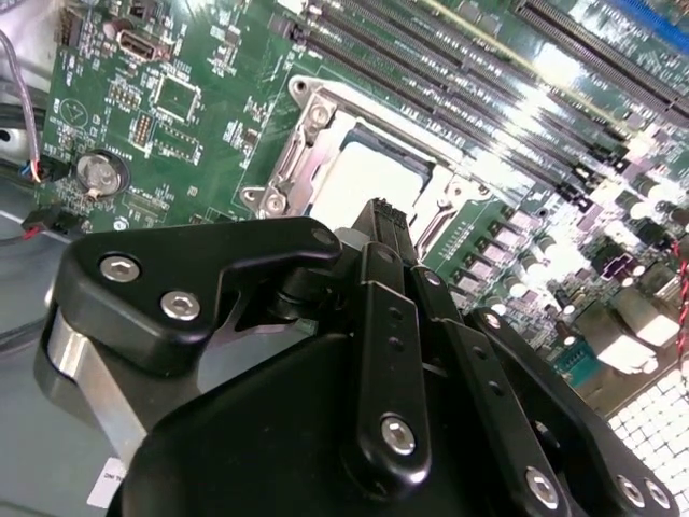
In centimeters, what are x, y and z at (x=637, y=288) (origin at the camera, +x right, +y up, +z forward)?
(14.9, -1.6, 21.4)

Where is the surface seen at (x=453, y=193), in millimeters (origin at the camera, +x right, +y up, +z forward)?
(50, 29, 194)

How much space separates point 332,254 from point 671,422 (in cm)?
18.7

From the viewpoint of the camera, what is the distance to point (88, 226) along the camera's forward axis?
0.713ft

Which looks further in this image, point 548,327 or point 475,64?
point 548,327

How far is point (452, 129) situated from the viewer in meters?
0.18

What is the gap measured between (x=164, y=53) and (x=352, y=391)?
0.16 m

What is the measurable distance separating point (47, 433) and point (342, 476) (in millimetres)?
133

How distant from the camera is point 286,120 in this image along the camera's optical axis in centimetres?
18.5

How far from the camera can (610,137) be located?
0.18 m

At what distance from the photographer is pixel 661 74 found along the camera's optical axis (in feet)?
0.55

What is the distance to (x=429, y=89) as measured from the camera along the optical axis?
0.572 feet

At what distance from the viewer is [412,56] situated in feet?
0.55

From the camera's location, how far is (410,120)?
18.1 cm

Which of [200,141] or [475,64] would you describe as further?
[200,141]

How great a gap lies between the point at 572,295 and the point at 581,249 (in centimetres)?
2.8

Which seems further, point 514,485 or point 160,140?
point 160,140

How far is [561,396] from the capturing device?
10.0cm

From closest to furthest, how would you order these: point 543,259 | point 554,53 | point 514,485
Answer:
point 514,485 < point 554,53 < point 543,259

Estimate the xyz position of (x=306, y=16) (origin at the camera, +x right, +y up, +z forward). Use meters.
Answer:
(-0.014, 0.090, 0.159)

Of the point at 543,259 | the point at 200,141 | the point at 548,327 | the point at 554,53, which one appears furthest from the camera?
the point at 548,327

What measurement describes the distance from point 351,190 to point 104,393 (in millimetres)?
140

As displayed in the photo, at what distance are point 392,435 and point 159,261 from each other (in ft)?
0.17
